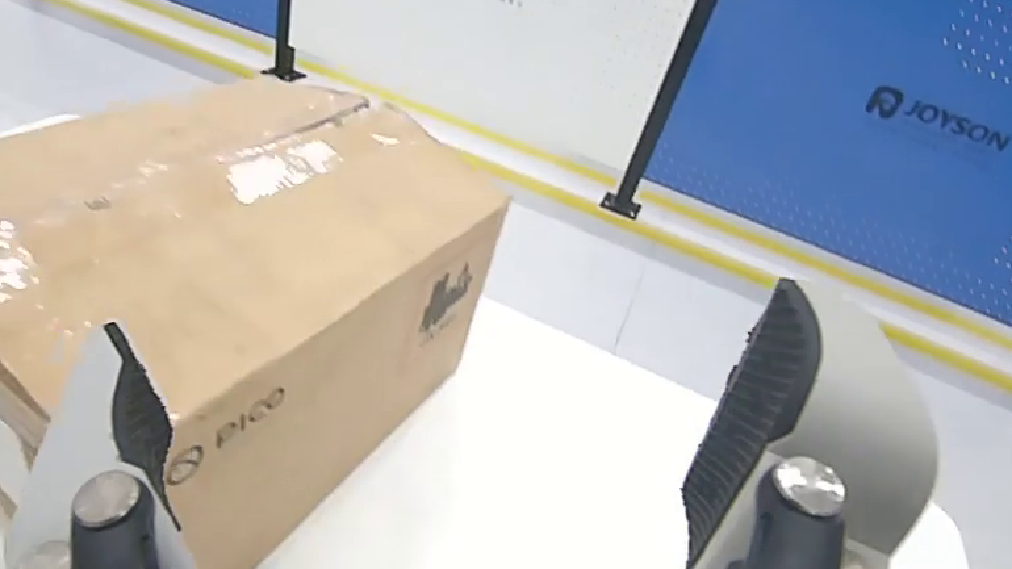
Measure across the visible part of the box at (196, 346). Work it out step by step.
True span ≈ 28.3 cm
Edge pixels: (136, 106), (252, 566)
Apparent span = √((252 - 136)² + (566 - 106)²) = 474 px
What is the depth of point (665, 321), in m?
1.709
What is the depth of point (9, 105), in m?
1.911
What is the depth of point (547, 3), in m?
2.110
